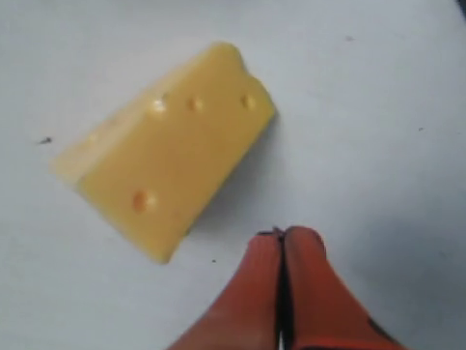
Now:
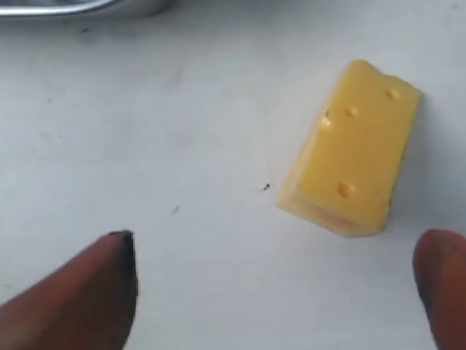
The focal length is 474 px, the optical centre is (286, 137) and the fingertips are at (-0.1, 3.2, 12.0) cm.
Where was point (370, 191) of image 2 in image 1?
[170, 212]
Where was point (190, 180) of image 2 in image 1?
out of view
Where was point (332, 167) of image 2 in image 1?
[139, 166]
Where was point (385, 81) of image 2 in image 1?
[246, 82]
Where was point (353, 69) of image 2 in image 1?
[218, 52]
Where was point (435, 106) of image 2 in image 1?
[283, 131]
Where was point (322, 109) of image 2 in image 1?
[160, 85]
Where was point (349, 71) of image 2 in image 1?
[213, 53]
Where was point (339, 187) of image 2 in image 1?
[136, 196]
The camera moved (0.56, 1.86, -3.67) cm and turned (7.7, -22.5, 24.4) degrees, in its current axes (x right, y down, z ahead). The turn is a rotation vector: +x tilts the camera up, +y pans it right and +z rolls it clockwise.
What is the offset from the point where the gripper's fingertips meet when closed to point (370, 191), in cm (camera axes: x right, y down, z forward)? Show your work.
Match in image 1: (170, 212)
Lens distortion: small
Without the rotation = (170, 212) rotated by (-7.7, 22.5, -24.4) degrees = (410, 280)
Disparity in y = 280 − 191 = 89 px
Pixels from centre = 280 − 137 = 143 px
Depth = (focal length × move down − pixels from centre × move ahead) ÷ disparity = (474 × 1.86 − 143 × (-3.67)) ÷ 89 = (881.64 − (-524.81)) ÷ 89 = 1406.45 ÷ 89 = 15.8 cm
Right of the camera = (x − centre x) × depth ÷ focal length = (370 − 286) × 15.8 ÷ 474 = 2.8 cm
Down from the camera = (y − centre y) × depth ÷ focal length = (191 − 137) × 15.8 ÷ 474 = 1.8 cm
Offset = (right, down, depth) − fingertips = (2.8, 1.8, 15.8) − (-0.1, 3.2, 12.0) = (2.9, -1.4, 3.8) cm
If I closed now, would that point be between the fingertips? no
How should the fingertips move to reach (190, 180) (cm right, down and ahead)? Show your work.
Match in image 1: out of view, so can't triangulate
Estimated depth ≈ 19.8 cm
Right of the camera = (x − centre x) × depth ÷ focal length = (190 − 286) × 19.8 ÷ 474 = -4.0 cm
Down from the camera = (y − centre y) × depth ÷ focal length = (180 − 137) × 19.8 ÷ 474 = 1.8 cm
Offset = (right, down, depth) − fingertips = (-4.0, 1.8, 19.8) − (-0.1, 3.2, 12.0) = (-3.9, -1.4, 7.8) cm
If I closed now, would that point be between the fingertips? no
